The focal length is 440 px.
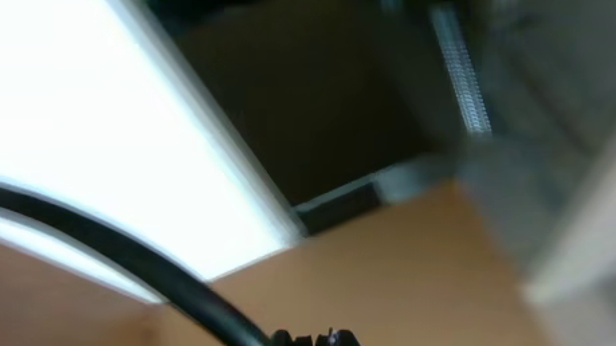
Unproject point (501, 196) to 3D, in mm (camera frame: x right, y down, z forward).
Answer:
(1441, 177, 3226)

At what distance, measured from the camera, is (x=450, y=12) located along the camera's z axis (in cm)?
341.8

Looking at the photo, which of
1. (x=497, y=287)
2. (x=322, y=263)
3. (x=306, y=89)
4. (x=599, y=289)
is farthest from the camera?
(x=599, y=289)

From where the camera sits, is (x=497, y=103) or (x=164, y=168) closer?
(x=164, y=168)

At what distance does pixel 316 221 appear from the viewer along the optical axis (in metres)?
1.024

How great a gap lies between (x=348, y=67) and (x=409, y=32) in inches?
98.49

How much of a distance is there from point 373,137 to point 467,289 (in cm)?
41.7

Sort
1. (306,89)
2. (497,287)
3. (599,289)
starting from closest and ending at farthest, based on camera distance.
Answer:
(497,287)
(306,89)
(599,289)

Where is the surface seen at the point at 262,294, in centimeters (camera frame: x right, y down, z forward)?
(-10.4, 27.6, 97.6)

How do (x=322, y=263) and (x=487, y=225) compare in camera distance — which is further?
(x=322, y=263)

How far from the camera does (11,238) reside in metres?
0.682

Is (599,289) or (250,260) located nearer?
(250,260)

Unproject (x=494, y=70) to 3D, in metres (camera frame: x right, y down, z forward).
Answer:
(1.402, -0.769, 3.305)

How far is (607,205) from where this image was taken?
1569 mm

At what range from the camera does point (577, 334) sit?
2972mm

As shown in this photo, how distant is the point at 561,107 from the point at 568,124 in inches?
5.07

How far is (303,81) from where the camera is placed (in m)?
1.207

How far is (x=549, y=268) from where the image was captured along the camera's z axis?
2175mm

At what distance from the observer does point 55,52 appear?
1.539ft

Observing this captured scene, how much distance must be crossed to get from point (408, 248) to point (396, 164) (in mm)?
208

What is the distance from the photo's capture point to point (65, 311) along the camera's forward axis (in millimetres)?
732

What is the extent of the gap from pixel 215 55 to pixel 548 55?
224.7cm

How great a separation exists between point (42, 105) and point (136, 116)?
105mm
